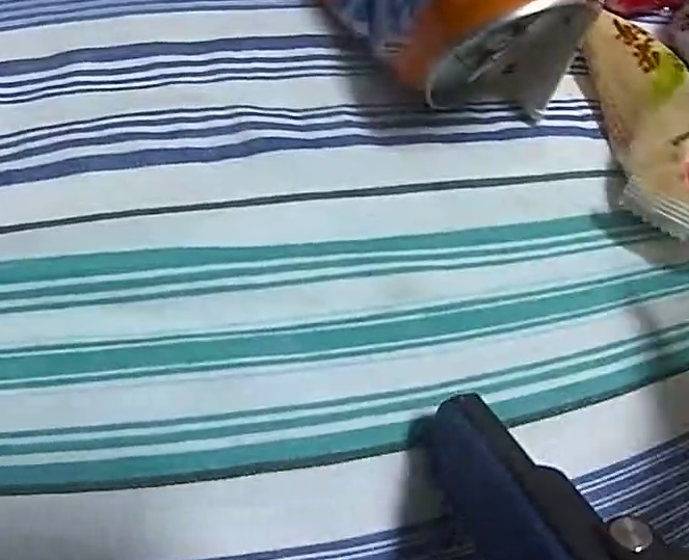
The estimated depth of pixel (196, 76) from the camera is 17 cm.
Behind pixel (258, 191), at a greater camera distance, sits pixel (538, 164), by 3 cm.
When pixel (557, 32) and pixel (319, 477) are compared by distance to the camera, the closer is pixel (319, 477).
